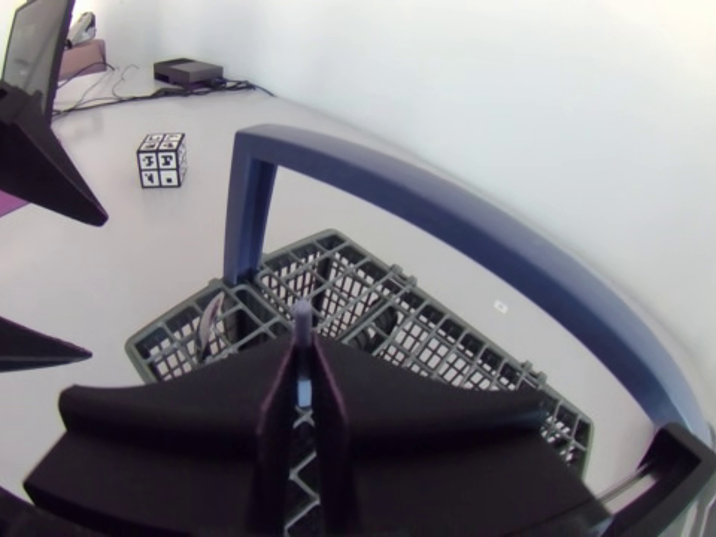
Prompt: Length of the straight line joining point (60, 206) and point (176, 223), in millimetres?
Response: I get 257 mm.

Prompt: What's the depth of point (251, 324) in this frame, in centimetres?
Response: I'd say 15.5 cm.

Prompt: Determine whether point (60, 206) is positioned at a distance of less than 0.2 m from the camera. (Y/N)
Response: Y

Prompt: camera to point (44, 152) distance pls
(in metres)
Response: The camera is 0.098 m from point (44, 152).

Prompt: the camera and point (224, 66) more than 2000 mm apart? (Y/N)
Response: N

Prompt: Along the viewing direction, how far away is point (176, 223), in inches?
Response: Estimated at 14.3 in.

